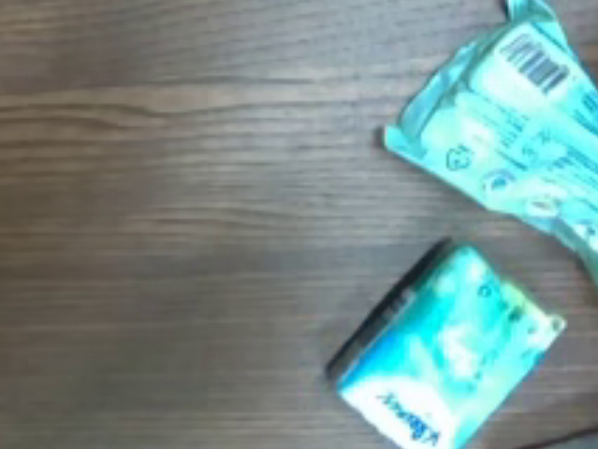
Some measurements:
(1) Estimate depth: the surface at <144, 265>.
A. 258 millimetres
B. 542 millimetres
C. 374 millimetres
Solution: C. 374 millimetres
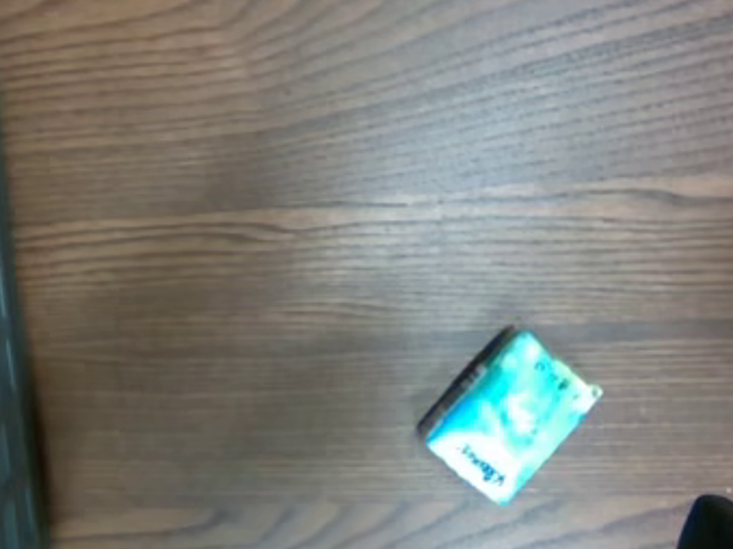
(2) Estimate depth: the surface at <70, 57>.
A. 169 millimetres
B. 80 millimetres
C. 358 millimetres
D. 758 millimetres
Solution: C. 358 millimetres
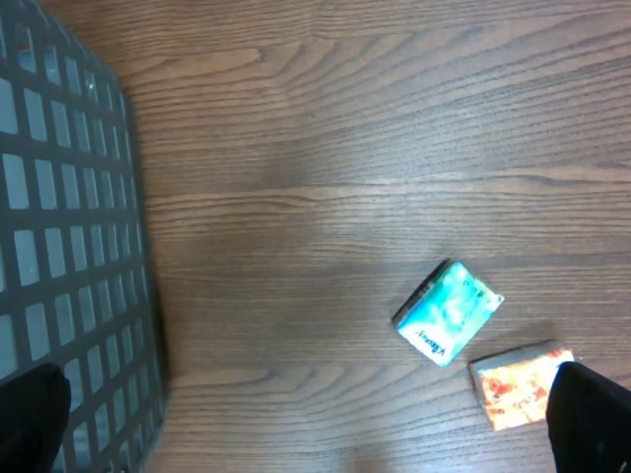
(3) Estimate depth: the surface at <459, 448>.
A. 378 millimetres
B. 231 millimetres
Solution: A. 378 millimetres
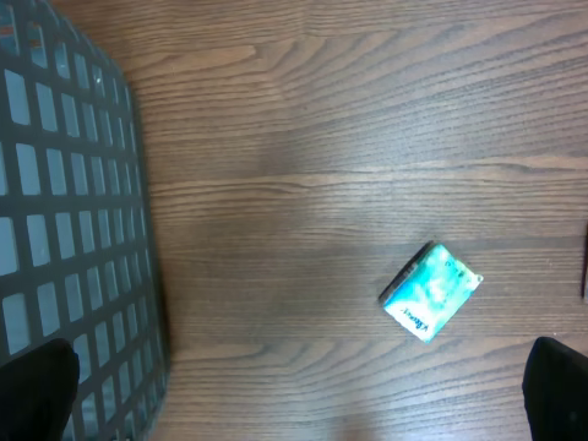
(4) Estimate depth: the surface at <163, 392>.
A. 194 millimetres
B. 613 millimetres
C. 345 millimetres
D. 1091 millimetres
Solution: C. 345 millimetres
